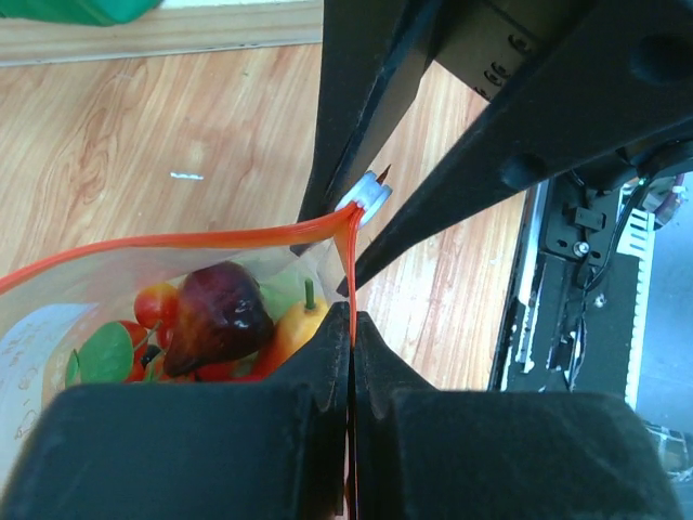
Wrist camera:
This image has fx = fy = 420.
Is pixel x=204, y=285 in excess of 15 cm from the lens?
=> Yep.
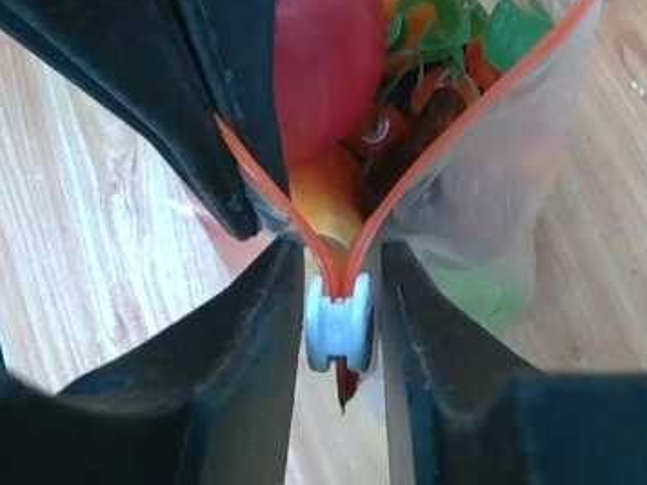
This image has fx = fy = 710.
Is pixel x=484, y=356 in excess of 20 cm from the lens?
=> Nope.
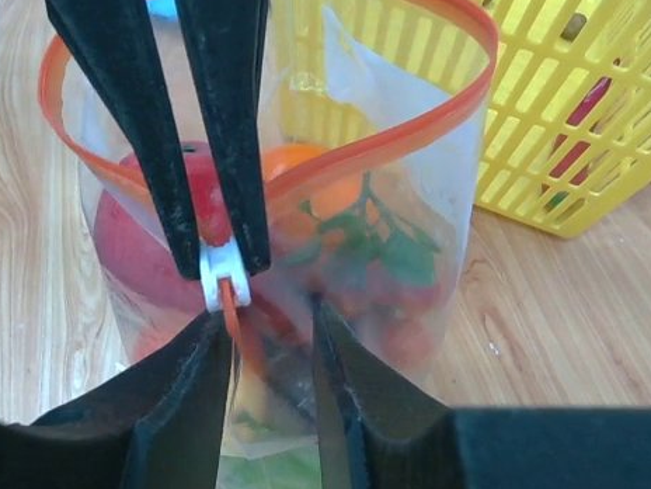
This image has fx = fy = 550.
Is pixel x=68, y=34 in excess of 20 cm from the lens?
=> Nope.
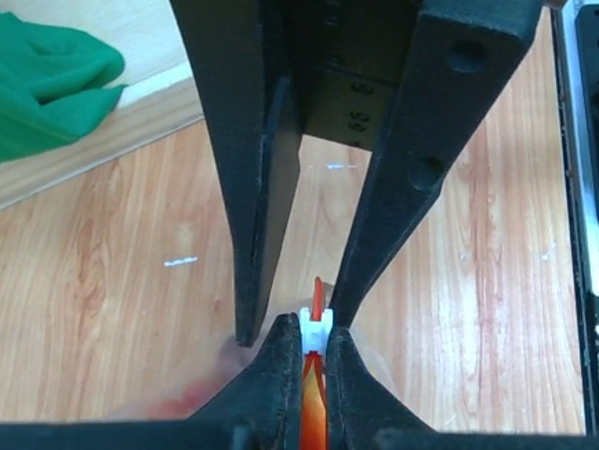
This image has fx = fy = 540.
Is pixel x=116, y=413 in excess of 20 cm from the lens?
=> Yep.
